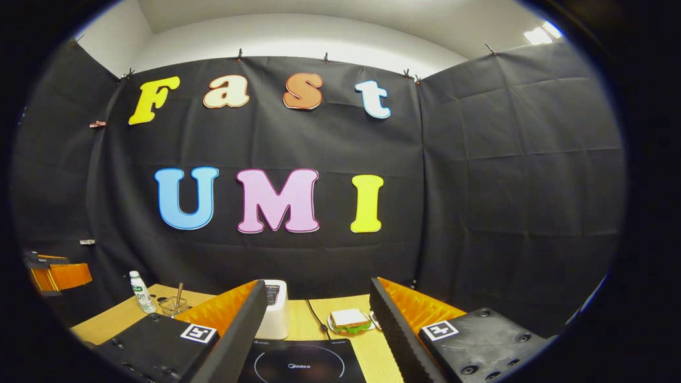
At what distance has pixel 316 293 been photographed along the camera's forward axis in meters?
0.897

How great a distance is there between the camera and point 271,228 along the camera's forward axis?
2.794 ft

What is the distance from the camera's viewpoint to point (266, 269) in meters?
0.837

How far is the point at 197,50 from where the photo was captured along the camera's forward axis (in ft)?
2.355

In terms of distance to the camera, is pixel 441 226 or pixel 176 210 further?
pixel 441 226

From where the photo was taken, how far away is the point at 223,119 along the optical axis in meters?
0.793

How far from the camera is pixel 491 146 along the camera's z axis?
75.7 cm

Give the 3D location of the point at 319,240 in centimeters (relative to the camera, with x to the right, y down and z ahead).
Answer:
(-9.1, 25.2, 91.4)

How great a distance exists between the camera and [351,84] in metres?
1.014

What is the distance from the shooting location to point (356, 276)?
3.160 ft

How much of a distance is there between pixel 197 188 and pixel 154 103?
1.932ft

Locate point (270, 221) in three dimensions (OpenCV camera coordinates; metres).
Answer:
(-0.299, 0.149, 0.851)

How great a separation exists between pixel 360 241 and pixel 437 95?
3.480 feet

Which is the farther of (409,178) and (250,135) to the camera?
(409,178)

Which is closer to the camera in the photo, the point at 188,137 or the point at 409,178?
the point at 188,137

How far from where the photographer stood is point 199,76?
2.382 feet

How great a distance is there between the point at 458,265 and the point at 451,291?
170 millimetres

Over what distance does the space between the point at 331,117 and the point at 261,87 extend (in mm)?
396

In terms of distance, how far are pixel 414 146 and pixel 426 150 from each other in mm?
78

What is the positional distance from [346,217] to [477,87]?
3.431 feet

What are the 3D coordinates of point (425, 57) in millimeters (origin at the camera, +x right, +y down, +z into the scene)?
(775, -1284, 1322)
